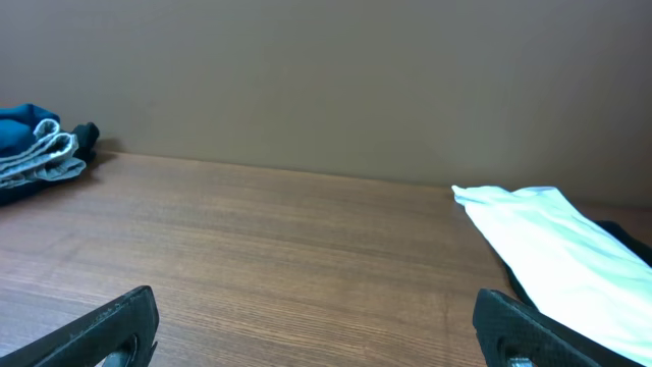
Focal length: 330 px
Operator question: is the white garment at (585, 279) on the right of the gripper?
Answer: yes
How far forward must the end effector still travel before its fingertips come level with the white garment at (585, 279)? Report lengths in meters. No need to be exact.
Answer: 0.22 metres
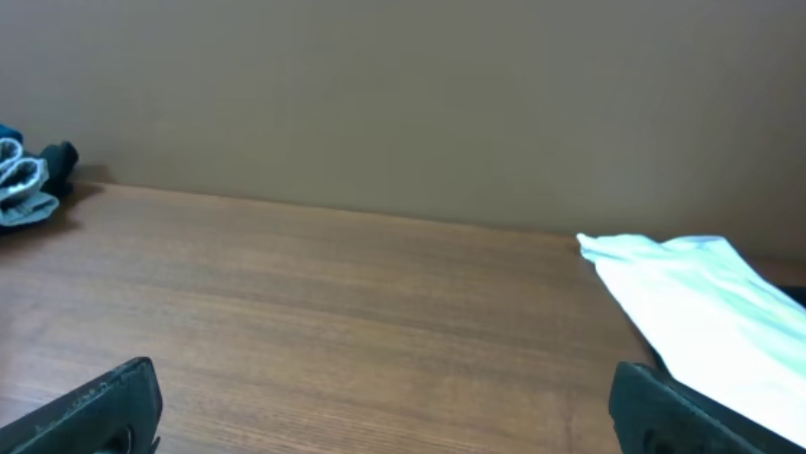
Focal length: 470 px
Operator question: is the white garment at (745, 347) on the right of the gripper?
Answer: yes
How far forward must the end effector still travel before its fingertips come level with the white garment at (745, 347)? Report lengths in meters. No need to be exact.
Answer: 0.24 metres
